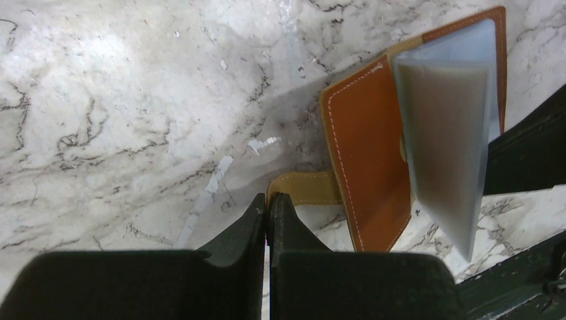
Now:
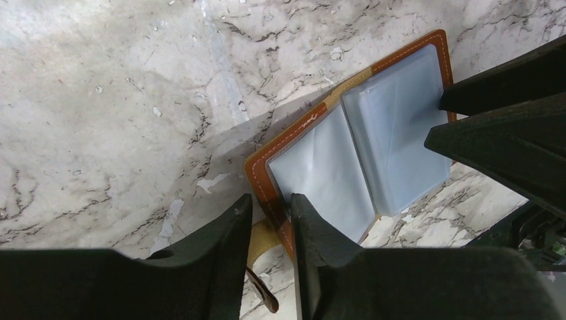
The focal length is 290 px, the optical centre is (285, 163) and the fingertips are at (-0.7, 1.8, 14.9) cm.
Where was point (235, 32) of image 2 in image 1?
[306, 0]
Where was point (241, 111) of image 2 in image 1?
[300, 78]
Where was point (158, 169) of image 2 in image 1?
[215, 122]
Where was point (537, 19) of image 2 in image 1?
out of view
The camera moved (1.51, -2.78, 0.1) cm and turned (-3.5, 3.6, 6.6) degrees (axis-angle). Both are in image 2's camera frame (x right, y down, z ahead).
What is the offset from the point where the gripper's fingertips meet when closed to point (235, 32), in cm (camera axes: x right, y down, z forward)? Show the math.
Match in image 1: (306, 0)
Lens distortion: small
With the camera's turn undone = (306, 0) rotated by (3.5, -3.6, -6.6) degrees = (268, -24)
Disparity in y = -24 - 32 = -56 px
Pixels from centre = -24 - 163 = -187 px
Depth = (focal length * move down - pixels from centre * move ahead) / disparity = (290 * (-2.78) - (-187) * 0.1) / (-56) = (-806.2 - (-18.7)) / (-56) = -787.5 / (-56) = 14.1 cm
Right of the camera = (x - centre x) * depth / focal length = (235 - 285) * 14.1 / 290 = -2.4 cm
Down from the camera = (y - centre y) * depth / focal length = (32 - 163) * 14.1 / 290 = -6.4 cm
From the fingertips = (right, down, depth) - fingertips = (-2.4, -6.4, 14.1) - (-0.7, 1.8, 14.9) = (-1.7, -8.2, -0.8) cm
Between the fingers? no
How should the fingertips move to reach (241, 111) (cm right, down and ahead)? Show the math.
Match in image 1: (300, 78)
Lens distortion: small
With the camera's turn undone = (300, 78) rotated by (3.5, -3.6, -6.6) degrees = (271, 58)
Disparity in y = 58 - 111 = -53 px
Pixels from centre = 58 - 163 = -105 px
Depth = (focal length * move down - pixels from centre * move ahead) / disparity = (290 * (-2.78) - (-105) * 0.1) / (-53) = (-806.2 - (-10.5)) / (-53) = -795.7 / (-53) = 15.0 cm
Right of the camera = (x - centre x) * depth / focal length = (241 - 285) * 15.0 / 290 = -2.3 cm
Down from the camera = (y - centre y) * depth / focal length = (111 - 163) * 15.0 / 290 = -2.7 cm
From the fingertips = (right, down, depth) - fingertips = (-2.3, -2.7, 15.0) - (-0.7, 1.8, 14.9) = (-1.6, -4.5, 0.1) cm
Between the fingers? no
